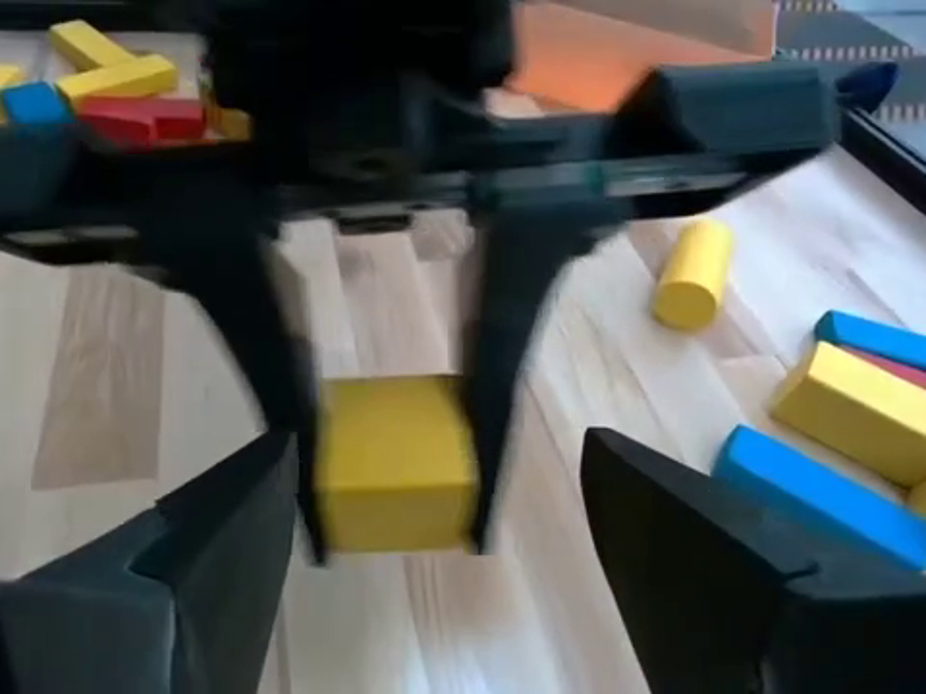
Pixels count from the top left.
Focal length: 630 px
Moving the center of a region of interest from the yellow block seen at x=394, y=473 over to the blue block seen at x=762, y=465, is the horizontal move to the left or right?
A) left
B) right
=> B)
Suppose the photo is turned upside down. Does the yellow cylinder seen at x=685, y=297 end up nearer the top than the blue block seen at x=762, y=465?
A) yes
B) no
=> B)
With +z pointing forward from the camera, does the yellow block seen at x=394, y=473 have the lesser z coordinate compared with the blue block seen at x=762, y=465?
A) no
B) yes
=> B)
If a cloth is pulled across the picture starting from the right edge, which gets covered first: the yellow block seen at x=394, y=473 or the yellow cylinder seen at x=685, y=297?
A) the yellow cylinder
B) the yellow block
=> A)
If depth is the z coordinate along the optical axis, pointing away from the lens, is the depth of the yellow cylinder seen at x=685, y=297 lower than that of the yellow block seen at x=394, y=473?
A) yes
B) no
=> B)
